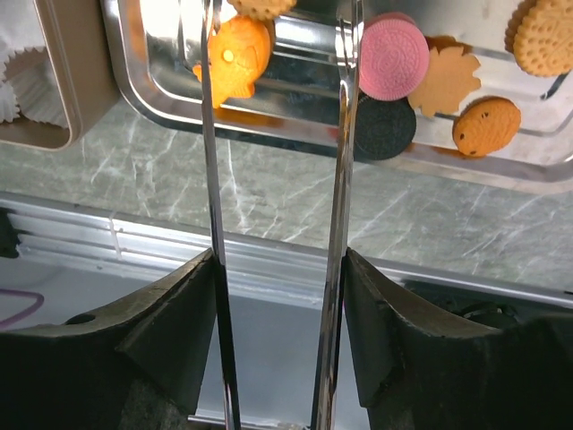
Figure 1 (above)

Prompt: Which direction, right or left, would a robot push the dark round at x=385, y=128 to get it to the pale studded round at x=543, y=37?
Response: right

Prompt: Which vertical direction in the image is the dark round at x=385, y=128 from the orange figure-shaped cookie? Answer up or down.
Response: down

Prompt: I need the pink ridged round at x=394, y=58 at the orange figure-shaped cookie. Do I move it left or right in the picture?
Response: left

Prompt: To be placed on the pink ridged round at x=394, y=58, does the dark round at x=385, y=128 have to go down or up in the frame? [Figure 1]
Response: up

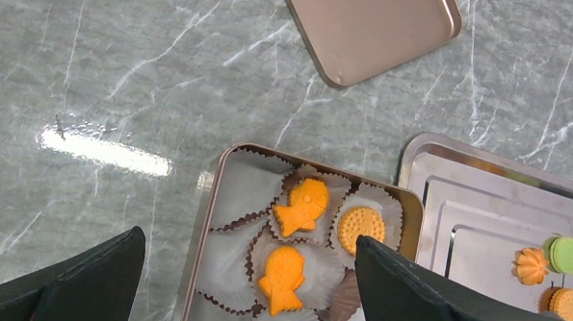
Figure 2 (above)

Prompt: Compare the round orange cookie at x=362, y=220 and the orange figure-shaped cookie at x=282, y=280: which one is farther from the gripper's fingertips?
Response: the round orange cookie

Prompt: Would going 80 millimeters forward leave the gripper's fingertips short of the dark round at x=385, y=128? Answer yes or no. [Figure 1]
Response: yes

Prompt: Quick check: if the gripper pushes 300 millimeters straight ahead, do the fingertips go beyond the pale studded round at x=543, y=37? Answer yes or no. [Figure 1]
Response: yes

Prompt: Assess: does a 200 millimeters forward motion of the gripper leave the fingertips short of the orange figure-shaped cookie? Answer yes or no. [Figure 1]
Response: no

